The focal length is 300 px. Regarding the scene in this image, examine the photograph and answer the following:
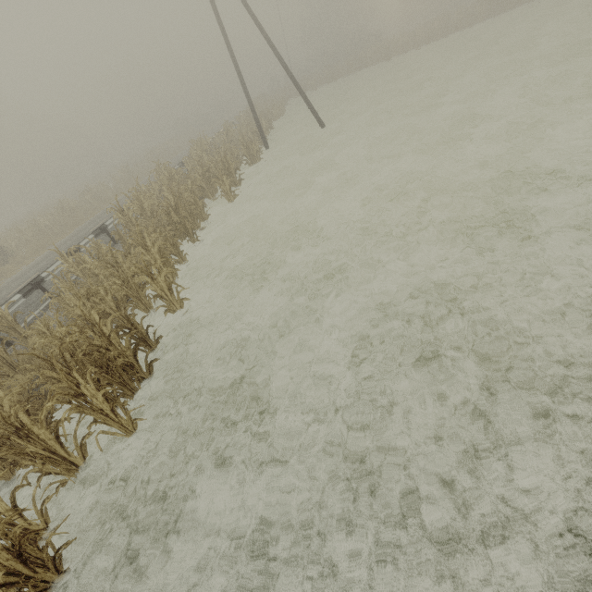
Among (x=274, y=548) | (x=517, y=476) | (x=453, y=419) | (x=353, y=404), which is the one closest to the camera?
(x=517, y=476)

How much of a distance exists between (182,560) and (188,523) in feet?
1.17

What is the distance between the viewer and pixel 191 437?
4.66m

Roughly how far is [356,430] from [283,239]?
248 inches

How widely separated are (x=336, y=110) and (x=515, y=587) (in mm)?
27715

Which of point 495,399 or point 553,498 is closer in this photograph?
point 553,498

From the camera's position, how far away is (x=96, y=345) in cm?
500

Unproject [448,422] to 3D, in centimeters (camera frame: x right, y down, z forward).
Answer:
(183, 152, 356)

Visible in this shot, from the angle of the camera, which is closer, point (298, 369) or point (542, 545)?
point (542, 545)

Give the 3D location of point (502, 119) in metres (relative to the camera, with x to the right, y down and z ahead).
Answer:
(6.99, -5.96, 10.01)

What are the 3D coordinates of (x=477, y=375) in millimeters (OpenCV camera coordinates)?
(2379, 1035, 3875)

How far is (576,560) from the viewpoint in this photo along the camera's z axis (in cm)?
244

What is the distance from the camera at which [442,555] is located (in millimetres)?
2729

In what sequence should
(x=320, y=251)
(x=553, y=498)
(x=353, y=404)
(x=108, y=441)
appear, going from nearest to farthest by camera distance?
(x=553, y=498), (x=353, y=404), (x=108, y=441), (x=320, y=251)

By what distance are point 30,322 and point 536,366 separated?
12843 millimetres

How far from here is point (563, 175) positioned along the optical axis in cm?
651

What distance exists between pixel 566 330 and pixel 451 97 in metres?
14.8

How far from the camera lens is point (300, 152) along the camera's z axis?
664 inches

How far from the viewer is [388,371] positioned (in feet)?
14.3

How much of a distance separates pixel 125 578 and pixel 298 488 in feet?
7.43

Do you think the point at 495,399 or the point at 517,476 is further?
the point at 495,399

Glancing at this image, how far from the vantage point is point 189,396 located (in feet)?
17.6

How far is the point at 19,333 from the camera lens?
7668mm
